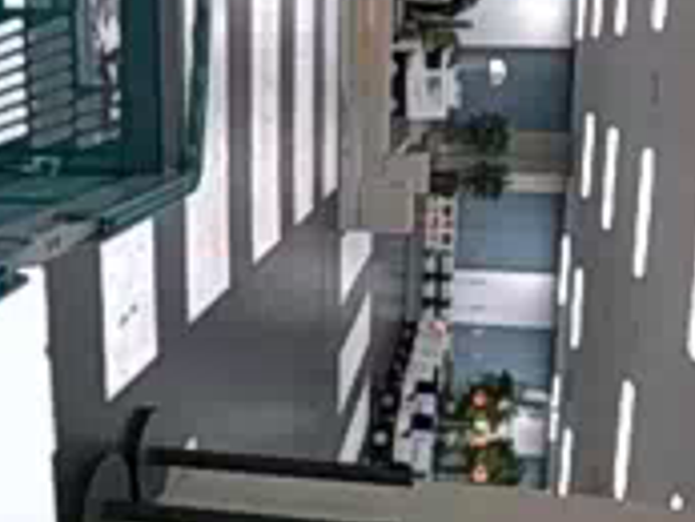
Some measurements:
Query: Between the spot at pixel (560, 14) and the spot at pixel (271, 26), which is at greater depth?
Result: The spot at pixel (560, 14).
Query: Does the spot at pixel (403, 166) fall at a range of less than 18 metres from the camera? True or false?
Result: True.
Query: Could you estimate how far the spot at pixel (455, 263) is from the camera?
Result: 14.14 metres.
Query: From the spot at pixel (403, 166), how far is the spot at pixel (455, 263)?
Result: 6.26 metres.
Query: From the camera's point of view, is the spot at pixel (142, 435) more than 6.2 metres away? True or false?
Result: False.
